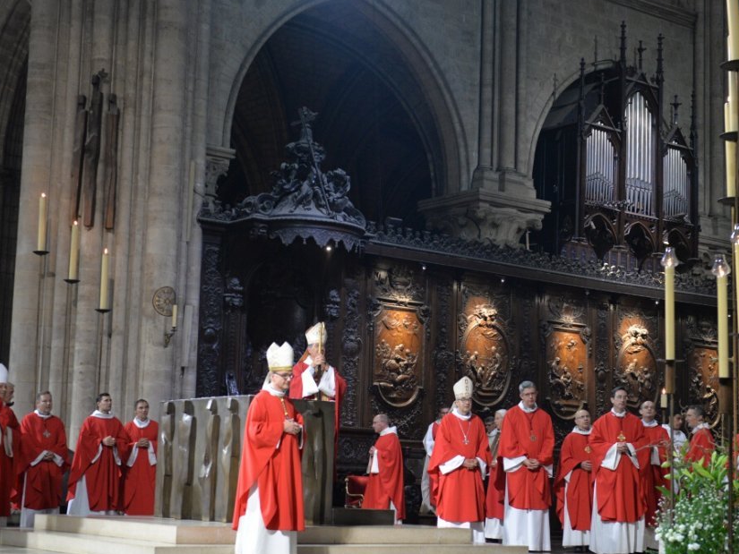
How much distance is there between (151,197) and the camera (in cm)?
1719

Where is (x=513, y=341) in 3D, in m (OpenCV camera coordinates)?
(2.28, 1.02, 20.17)

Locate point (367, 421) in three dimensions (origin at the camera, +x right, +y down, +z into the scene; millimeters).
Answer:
(-26, 2083, 18310)

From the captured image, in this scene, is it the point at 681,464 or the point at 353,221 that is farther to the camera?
the point at 353,221

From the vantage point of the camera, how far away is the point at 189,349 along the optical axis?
17.1 meters

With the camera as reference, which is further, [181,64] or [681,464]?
[181,64]

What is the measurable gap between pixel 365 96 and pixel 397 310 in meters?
9.72

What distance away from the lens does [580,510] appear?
14886 mm

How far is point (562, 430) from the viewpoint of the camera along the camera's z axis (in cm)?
2048

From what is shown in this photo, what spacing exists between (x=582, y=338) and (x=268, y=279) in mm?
5757

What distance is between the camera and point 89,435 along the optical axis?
1535cm

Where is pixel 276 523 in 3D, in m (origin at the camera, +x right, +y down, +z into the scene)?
(-0.70, 1.85, 9.56)

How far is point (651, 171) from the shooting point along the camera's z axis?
23.1 meters

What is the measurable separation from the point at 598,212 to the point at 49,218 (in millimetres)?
9542

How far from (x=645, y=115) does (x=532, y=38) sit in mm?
2505

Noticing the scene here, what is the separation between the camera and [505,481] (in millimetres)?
15195

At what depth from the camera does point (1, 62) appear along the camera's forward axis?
23.4m

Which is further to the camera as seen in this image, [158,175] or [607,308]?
[607,308]

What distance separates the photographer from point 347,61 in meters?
26.4

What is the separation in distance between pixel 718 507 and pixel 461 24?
53.0 ft

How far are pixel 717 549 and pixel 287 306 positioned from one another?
1151cm

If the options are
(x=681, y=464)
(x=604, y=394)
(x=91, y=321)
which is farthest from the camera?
(x=604, y=394)

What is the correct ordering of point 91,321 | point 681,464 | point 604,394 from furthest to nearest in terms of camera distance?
1. point 604,394
2. point 91,321
3. point 681,464
